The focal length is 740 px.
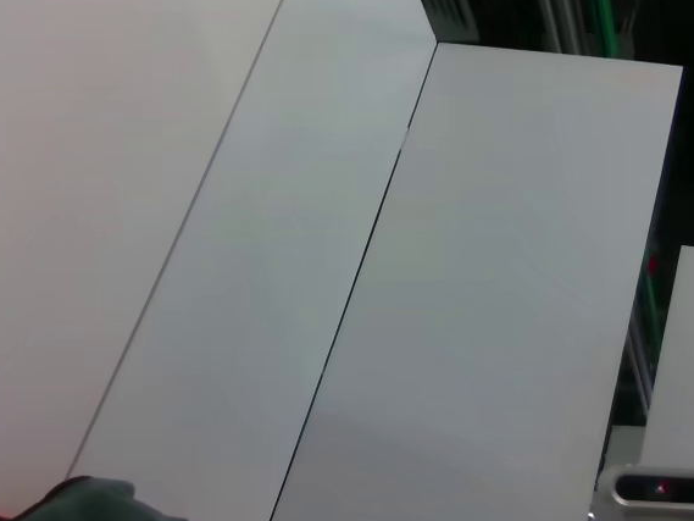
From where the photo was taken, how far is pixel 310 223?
991 millimetres

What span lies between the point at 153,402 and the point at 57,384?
4.93 inches

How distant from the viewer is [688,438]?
4.883 ft

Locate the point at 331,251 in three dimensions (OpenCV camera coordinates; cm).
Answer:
(-2.3, -1.2, 105.2)

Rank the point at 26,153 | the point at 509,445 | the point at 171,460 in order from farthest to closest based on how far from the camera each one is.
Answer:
the point at 509,445 > the point at 171,460 > the point at 26,153

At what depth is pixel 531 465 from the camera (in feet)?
3.156

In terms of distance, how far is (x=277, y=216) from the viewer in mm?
919

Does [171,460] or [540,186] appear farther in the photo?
[540,186]

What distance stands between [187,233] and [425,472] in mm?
462

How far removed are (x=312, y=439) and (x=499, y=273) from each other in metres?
0.356

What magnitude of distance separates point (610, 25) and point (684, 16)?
73.0 centimetres

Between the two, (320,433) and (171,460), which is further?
(320,433)

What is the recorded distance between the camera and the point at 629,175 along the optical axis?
1.100m

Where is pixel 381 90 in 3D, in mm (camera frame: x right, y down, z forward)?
(52, -258, 1128)

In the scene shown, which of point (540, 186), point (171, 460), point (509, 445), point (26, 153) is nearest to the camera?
point (26, 153)

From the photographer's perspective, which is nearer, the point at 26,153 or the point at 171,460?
the point at 26,153

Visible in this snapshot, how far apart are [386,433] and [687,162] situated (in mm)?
3979

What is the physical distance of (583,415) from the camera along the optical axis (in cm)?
97.3

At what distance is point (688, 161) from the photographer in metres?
4.376

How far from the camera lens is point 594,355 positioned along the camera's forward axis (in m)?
1.001

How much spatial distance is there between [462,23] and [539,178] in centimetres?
244.2

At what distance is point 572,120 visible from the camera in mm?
1164

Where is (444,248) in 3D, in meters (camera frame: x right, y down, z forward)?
(0.147, -0.018, 1.116)
